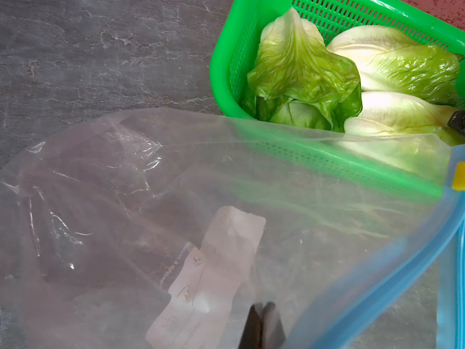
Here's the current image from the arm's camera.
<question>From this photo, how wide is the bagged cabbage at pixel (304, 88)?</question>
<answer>0.115 m.</answer>
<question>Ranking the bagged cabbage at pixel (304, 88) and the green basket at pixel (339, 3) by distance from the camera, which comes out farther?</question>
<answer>The green basket.</answer>
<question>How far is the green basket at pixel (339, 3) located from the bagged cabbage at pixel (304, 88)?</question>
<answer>0.199 m.</answer>
